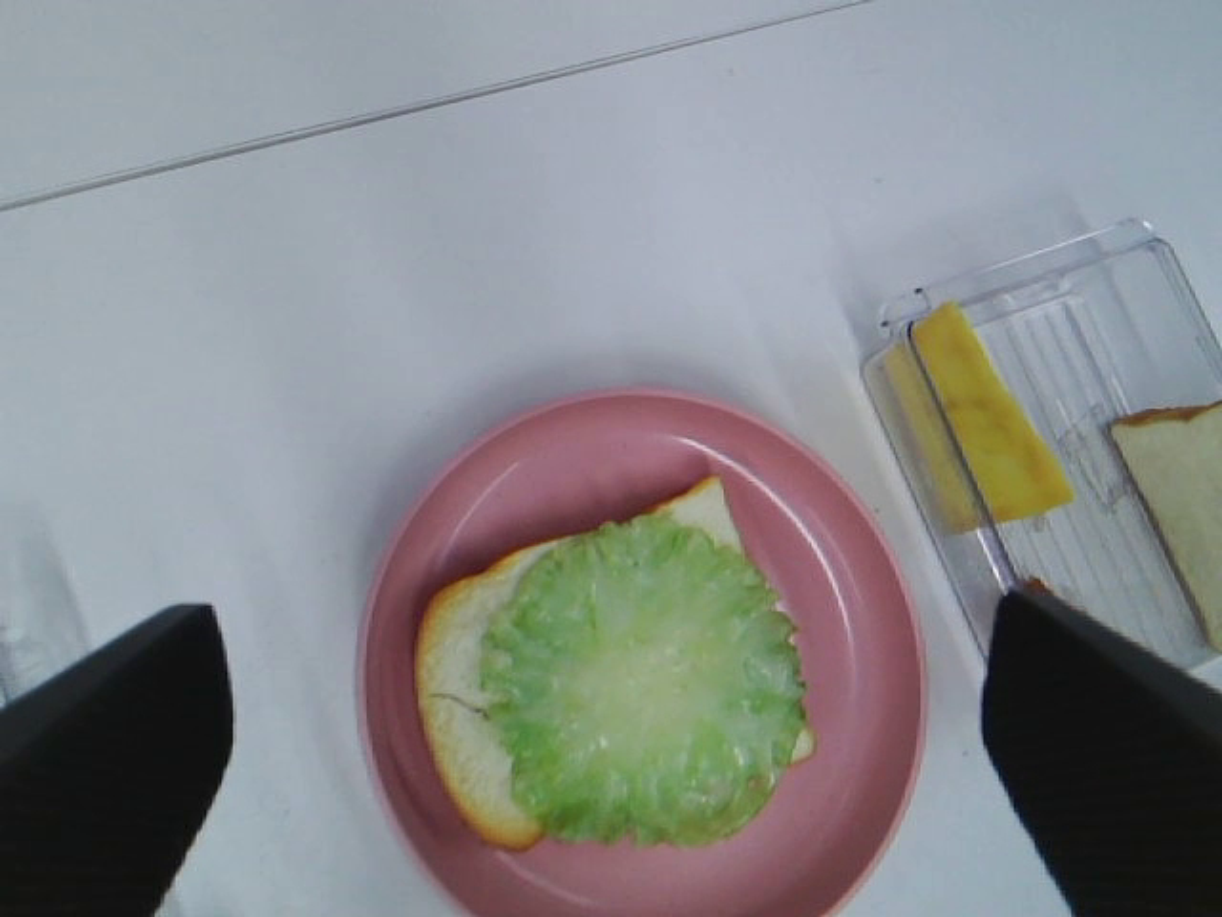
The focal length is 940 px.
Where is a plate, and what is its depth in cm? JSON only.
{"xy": [587, 459], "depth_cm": 37.1}
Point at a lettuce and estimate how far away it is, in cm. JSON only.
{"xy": [642, 677], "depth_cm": 34.0}
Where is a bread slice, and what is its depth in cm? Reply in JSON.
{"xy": [472, 763], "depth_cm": 32.6}
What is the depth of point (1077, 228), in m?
0.450
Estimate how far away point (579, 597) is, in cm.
33.9
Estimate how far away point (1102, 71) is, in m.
0.472
